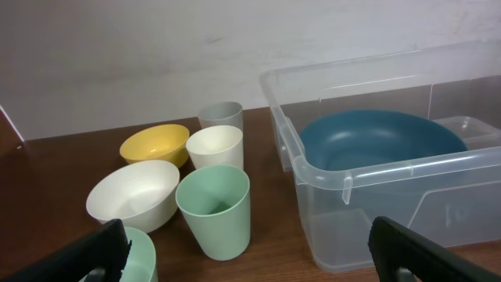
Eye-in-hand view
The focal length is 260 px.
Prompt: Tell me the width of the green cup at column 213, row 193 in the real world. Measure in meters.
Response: 0.065 m

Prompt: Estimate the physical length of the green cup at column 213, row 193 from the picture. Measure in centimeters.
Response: 9.7 cm

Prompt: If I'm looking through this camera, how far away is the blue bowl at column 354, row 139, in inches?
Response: 16.2 in

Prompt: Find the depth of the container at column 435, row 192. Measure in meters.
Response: 0.189 m

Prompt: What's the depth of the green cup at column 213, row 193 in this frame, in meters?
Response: 0.295 m

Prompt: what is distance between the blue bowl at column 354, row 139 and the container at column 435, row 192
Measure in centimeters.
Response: 22.8 cm

